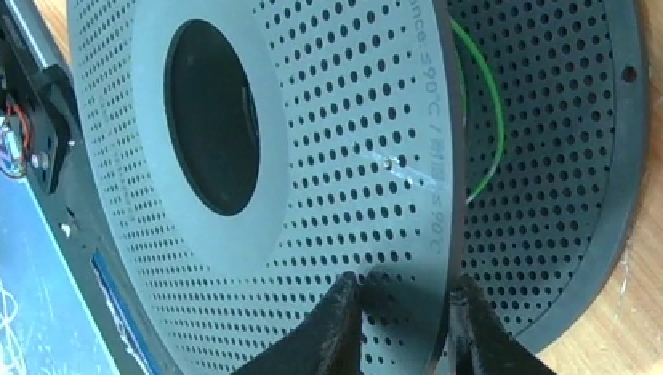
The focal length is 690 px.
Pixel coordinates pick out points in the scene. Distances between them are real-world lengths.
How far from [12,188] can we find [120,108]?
0.448 meters

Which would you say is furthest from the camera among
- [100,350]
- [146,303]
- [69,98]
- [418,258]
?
[100,350]

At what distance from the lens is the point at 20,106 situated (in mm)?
536

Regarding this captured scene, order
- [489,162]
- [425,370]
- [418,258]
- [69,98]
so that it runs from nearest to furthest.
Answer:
[425,370] < [418,258] < [489,162] < [69,98]

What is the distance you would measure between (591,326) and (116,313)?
0.375 metres

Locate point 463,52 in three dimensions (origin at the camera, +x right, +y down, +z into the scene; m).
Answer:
(0.038, -0.039, 0.195)

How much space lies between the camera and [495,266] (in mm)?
203

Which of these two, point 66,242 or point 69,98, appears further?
point 66,242

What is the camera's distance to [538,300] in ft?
0.637

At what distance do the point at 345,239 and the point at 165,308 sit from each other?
0.117 m

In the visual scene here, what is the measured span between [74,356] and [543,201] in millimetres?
517

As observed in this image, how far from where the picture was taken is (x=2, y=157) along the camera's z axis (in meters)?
0.604

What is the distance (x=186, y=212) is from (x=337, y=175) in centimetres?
8.1

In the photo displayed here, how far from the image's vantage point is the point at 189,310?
230mm

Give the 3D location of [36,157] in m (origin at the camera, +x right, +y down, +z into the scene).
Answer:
(-0.204, -0.020, 0.522)

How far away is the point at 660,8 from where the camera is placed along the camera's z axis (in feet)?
0.503

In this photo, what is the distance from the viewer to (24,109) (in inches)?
20.89

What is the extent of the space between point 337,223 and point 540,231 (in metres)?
0.067

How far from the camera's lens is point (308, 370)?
0.092 m

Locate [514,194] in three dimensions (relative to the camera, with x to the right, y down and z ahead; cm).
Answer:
(5.3, 0.2, 19.3)

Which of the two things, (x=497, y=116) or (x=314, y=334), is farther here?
(x=497, y=116)

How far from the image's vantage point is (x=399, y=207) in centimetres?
13.7

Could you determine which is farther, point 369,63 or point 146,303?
point 146,303
